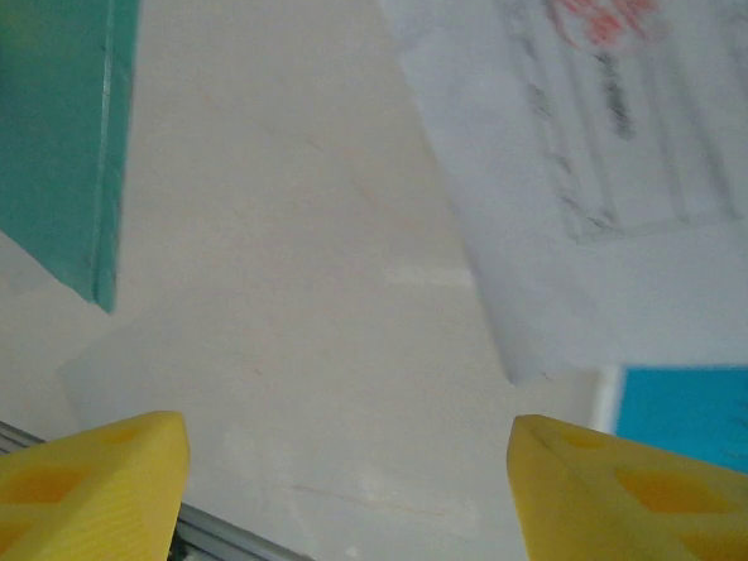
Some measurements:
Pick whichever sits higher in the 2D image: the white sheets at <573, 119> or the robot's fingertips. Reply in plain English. In the 2D image, the white sheets at <573, 119> appears higher than the robot's fingertips.
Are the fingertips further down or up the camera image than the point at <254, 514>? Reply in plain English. The fingertips are further up in the camera image.
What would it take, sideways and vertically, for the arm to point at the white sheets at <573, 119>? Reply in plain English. 55 mm to the right and 48 mm up, then it's aligned.
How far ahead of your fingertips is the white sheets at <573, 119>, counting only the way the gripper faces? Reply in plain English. Around 55 mm to go.
